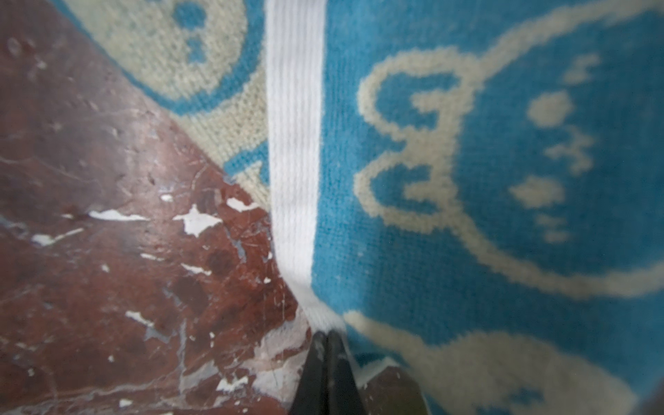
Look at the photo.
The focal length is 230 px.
Question: Range to the surface at (102,230)? A rough figure will do. Tell me briefly.
Answer: About 76 millimeters.

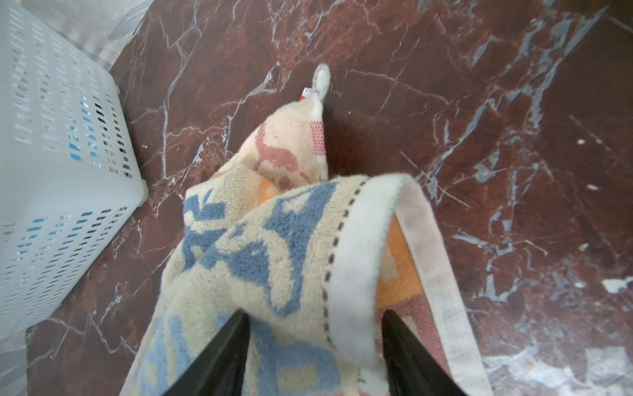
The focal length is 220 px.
Question: Range to the surface at (91,118)? A rough figure will do. Tell me briefly.
Answer: About 217 millimeters.

